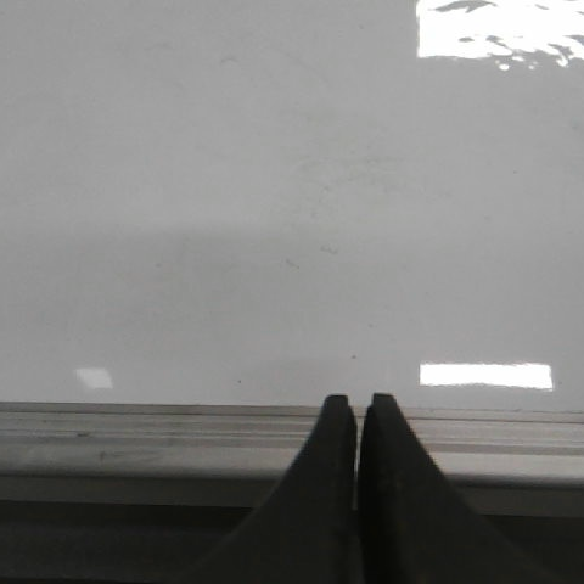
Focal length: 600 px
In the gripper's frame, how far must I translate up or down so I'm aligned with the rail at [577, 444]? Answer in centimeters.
down by 3.6 centimeters
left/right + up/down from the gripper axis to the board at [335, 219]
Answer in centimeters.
left by 0.6 centimeters and up by 2.1 centimeters
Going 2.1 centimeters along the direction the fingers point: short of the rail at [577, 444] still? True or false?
true
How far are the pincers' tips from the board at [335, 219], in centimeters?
8.2 centimeters
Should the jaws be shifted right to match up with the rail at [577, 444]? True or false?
true
